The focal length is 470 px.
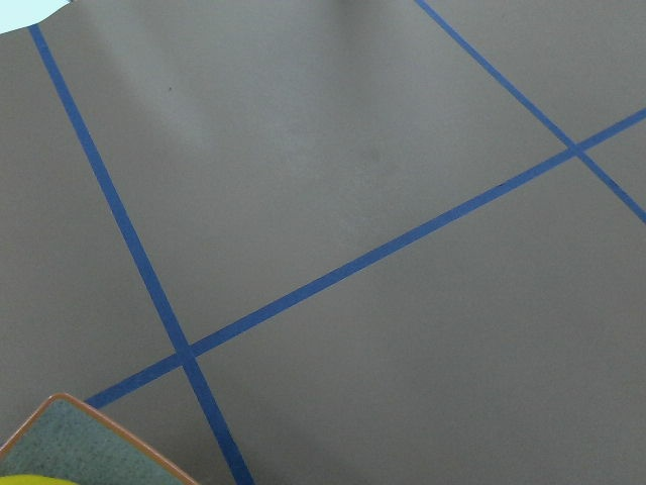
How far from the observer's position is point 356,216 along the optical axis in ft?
1.312

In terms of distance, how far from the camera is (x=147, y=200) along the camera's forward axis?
0.393 metres

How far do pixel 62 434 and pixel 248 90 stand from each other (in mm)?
335

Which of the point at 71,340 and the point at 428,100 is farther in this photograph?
the point at 428,100

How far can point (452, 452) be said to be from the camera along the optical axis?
0.318 meters

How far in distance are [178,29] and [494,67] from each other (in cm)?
33.7

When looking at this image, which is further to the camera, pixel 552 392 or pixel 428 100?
pixel 428 100

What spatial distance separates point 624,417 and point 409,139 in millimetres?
283

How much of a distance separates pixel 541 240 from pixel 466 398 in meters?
0.156

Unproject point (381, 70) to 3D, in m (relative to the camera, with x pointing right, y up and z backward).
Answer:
(0.060, 0.180, -0.485)

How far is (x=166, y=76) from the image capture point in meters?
0.460

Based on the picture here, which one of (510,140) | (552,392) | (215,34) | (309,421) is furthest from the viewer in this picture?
(215,34)

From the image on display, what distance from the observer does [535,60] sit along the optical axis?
1.672ft

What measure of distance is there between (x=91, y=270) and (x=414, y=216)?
26.4 centimetres

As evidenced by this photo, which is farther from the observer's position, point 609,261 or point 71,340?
point 609,261

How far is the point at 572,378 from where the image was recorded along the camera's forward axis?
347 millimetres

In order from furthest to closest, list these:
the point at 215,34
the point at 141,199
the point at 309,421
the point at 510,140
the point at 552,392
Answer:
1. the point at 215,34
2. the point at 510,140
3. the point at 141,199
4. the point at 552,392
5. the point at 309,421

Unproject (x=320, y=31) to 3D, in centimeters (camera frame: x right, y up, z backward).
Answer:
(-0.3, 23.0, -50.6)

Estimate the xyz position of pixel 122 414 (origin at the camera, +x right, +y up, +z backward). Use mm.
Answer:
(-135, -114, -314)

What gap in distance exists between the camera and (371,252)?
38.5 centimetres

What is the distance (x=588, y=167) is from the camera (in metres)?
0.444

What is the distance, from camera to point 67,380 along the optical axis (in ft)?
1.056

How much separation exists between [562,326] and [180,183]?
0.334 m
